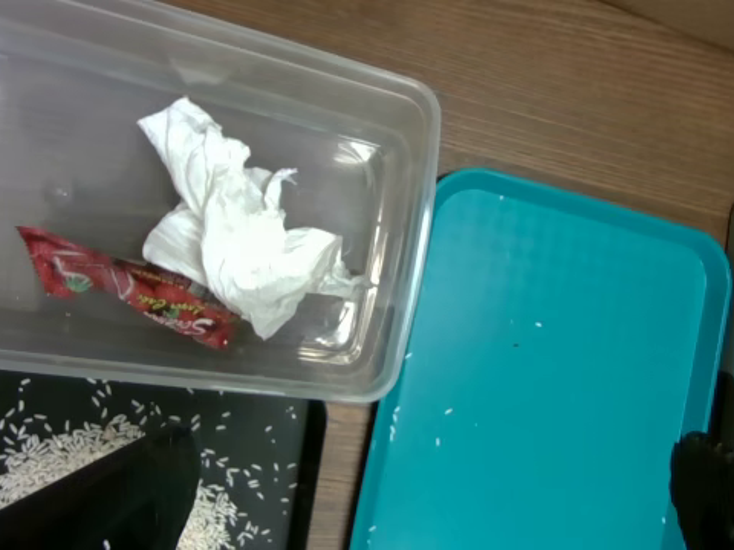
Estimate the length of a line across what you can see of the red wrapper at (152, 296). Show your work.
Actual size ≈ 13.0 cm
Edges: (30, 257), (234, 323)
Apparent size = √((234 - 30)² + (323 - 257)²) = 214 px
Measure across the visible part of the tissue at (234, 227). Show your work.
Actual size ≈ 8.7 cm
Edges: (198, 281), (271, 172)
Apparent size = √((271 - 198)² + (281 - 172)²) = 131 px
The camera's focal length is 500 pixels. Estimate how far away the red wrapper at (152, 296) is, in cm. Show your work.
Depth = focal length · actual size / apparent size = 500 · 13.0 / 214 = 30.4 cm
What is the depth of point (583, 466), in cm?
42.6
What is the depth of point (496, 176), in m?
0.393
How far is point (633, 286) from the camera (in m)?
0.441
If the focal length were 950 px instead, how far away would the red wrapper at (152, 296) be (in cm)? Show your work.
Depth = focal length · actual size / apparent size = 950 · 13.0 / 214 = 57.7 cm
